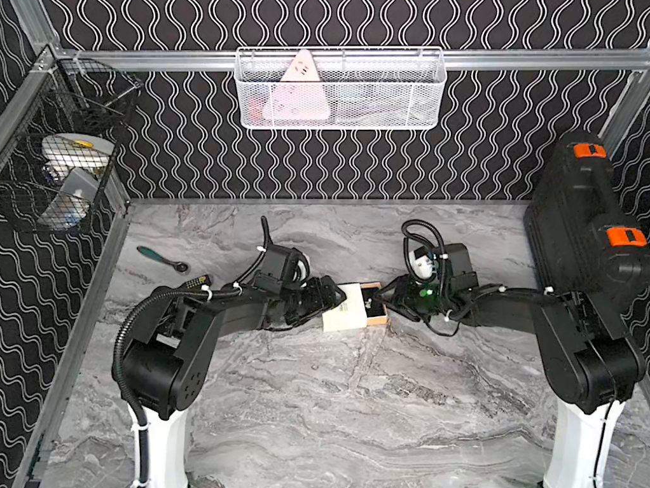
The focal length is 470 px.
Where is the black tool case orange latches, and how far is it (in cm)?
(595, 254), 81.4 cm
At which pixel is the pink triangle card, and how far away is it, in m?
(299, 95), 0.878 m
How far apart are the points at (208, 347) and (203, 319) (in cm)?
3.5
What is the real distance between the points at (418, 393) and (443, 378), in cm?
6.0
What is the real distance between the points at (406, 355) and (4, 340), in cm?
73.6
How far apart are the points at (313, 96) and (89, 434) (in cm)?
74.1
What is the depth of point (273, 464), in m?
0.83
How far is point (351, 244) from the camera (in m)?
1.15
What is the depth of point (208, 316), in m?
0.55
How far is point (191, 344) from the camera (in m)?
0.54
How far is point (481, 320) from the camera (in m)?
0.74
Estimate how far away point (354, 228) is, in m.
1.18
